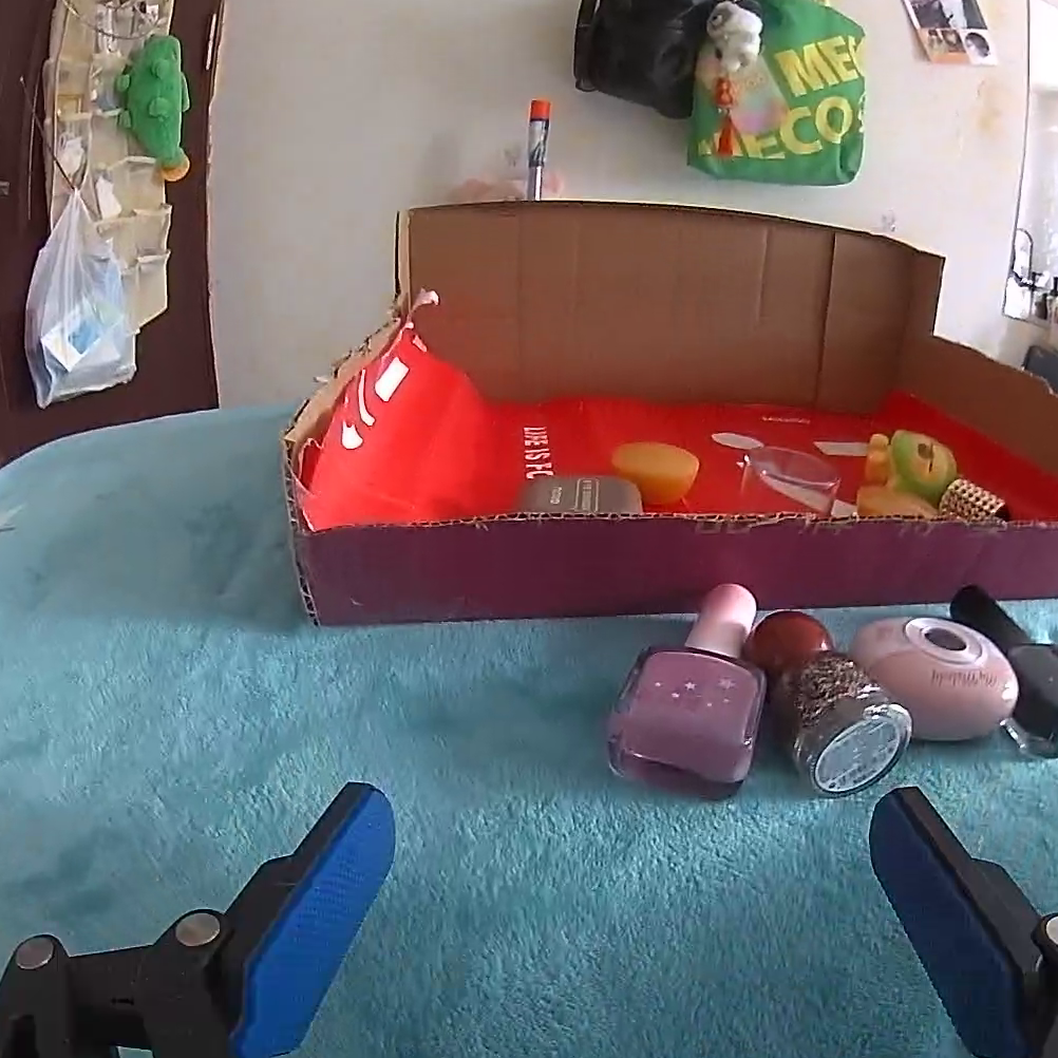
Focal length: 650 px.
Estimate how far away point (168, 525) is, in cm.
25.5
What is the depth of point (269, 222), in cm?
99.7
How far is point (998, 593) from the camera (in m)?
0.237
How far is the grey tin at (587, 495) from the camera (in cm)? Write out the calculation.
Real size: about 4.5 cm
Opposite edges: (521, 494), (639, 496)
Size in pixels = sqrt((639 - 521)^2 + (496 - 494)^2) = 118 px
Depth = focal length * real size / size in pixels = 650 * 4.5 / 118 = 24.8 cm
